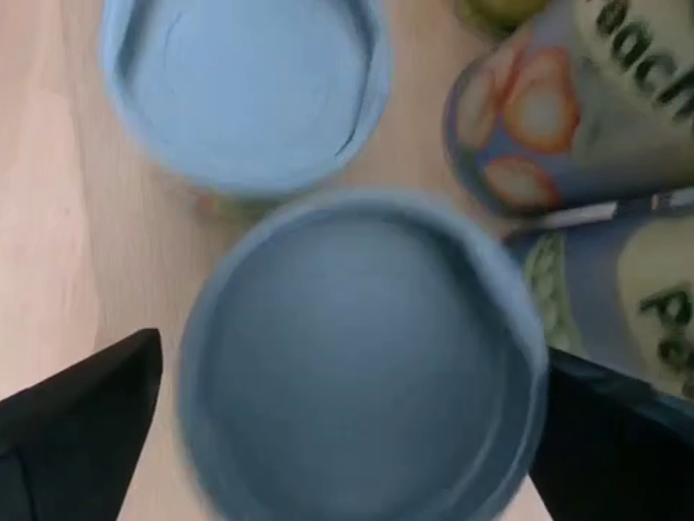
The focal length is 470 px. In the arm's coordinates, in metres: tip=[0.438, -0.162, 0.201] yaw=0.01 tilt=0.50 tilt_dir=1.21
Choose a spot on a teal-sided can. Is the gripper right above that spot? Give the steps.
Teal-sided can: at (639, 277)
Where the gripper would land: (330, 345)
Gap right in the image: about 0.075 m
Gap up in the image: about 0.016 m
Image right, in the arm's axes = (cos(yaw), sin(yaw)) = (cos(0.01), sin(0.01)) = (1.000, 0.010)
Image up, in the arm's axes = (-sin(yaw), cos(yaw)) = (-0.010, 1.000)
Move = gap right * image right + gap up * image up = 0.075 * (1.000, 0.010) + 0.016 * (-0.010, 1.000) = (0.075, 0.017) m
New position = tip + move = (0.438, -0.162) + (0.075, 0.017) = (0.513, -0.145) m
Length of the move = sqrt(0.075^2 + 0.017^2) = 0.077 m
Lined up (within 0.02 m)? 0.077 >= 0.02, so no
